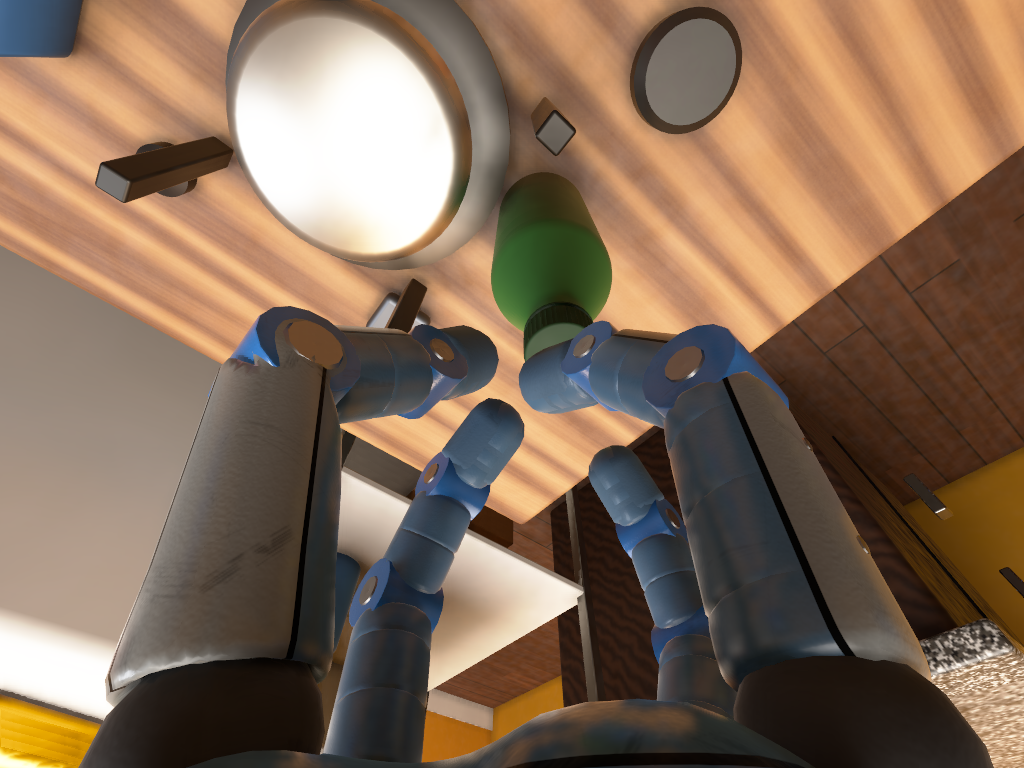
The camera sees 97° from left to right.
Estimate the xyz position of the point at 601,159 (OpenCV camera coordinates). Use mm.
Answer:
(66, -166, 335)

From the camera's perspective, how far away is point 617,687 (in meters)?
1.181

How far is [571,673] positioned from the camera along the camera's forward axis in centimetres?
132.2

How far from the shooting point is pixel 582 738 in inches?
1.13

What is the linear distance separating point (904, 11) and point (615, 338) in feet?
1.203

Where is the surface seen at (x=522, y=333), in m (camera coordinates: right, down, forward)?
(0.010, -0.047, 0.420)

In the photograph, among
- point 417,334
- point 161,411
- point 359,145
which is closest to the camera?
point 417,334

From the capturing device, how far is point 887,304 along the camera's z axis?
1.313m

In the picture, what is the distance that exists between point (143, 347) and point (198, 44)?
1.491 ft

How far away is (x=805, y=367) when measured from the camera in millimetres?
1441

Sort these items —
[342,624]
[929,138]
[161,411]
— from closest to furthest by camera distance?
[929,138], [161,411], [342,624]

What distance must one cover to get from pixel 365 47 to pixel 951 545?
2.303 meters

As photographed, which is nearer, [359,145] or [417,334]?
[417,334]

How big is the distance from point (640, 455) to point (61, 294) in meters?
1.487

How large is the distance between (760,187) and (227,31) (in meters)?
0.386

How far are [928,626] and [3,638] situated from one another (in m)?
1.220

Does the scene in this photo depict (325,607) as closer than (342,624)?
Yes

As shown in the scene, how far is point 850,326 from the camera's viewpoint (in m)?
1.356

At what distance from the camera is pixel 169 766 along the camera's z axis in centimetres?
3.5

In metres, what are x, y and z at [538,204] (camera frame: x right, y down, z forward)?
(0.015, -0.103, 0.261)

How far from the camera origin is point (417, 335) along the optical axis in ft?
0.326

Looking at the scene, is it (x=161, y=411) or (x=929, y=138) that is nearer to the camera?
(x=929, y=138)

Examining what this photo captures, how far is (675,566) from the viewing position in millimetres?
128
